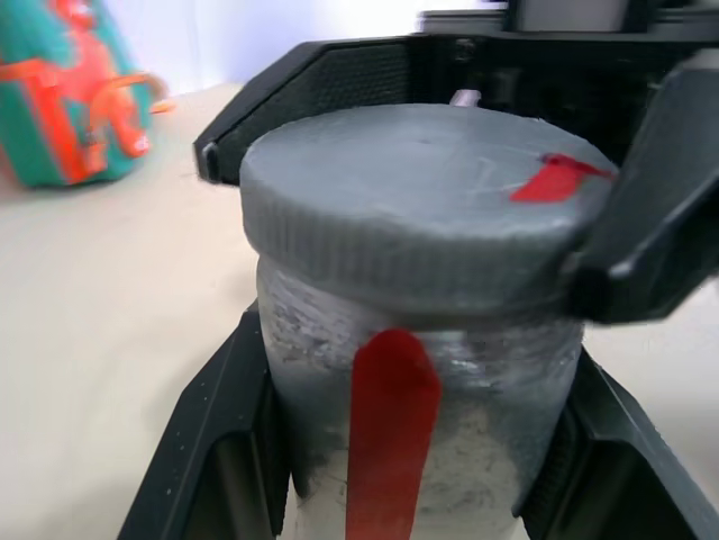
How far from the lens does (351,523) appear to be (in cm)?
6.3

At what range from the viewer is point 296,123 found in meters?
0.07

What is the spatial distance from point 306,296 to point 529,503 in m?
0.05

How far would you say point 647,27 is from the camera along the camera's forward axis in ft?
0.28

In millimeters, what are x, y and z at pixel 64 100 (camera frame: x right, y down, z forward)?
(-258, -150, 388)

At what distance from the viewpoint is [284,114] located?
7.1 cm

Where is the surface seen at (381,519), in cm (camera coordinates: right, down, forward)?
(0.3, 3.5, 6.2)

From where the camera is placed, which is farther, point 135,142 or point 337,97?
point 135,142

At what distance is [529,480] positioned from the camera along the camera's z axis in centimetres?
6.4

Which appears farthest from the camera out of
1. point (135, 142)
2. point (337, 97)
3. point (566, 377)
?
point (135, 142)

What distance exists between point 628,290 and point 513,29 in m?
0.07

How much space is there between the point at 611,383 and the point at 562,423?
11 millimetres

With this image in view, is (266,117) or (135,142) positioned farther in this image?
(135,142)

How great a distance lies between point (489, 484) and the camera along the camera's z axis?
60mm

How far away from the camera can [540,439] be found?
2.36 inches

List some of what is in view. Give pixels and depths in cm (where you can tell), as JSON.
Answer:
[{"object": "grey lid", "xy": [416, 191]}, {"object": "jar", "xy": [471, 438], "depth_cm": 5.6}]

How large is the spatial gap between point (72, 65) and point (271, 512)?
0.48 meters

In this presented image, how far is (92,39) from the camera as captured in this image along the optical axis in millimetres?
456
